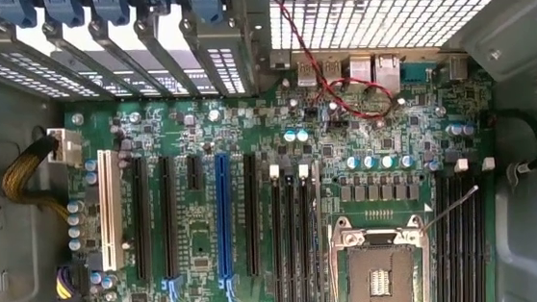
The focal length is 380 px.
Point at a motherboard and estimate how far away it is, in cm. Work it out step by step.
Pixel: (223, 213)
Endpoints: (69, 247), (492, 201)
Span in pixels = sqrt((492 - 69)^2 + (247 - 201)^2) = 425 px
Actual span: about 31.7 cm
Depth = focal length * actual span / span in pixels = 380 * 31.7 / 425 = 28.3 cm
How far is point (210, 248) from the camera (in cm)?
28.5
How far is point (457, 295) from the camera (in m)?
0.290
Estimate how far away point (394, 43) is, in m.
0.239
